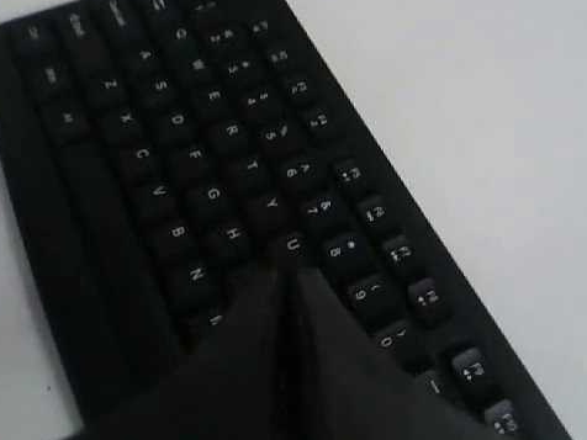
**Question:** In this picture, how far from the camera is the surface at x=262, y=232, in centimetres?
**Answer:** 23.6 cm

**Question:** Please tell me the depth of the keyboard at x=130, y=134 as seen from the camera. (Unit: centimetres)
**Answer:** 24.7 cm

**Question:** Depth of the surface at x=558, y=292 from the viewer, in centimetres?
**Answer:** 26.0 cm

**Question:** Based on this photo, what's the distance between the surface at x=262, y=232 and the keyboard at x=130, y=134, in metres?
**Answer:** 0.069 m

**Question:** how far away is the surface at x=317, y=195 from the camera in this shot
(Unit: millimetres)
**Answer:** 243 mm

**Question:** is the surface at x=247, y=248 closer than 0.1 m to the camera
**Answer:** No

